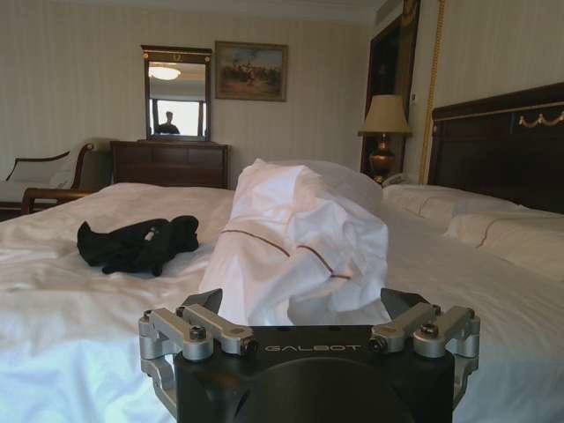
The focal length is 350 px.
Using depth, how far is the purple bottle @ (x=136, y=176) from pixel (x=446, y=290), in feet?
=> not visible
depth from camera for the bed @ (x=53, y=308)
Measure in feet.
=> 1.9
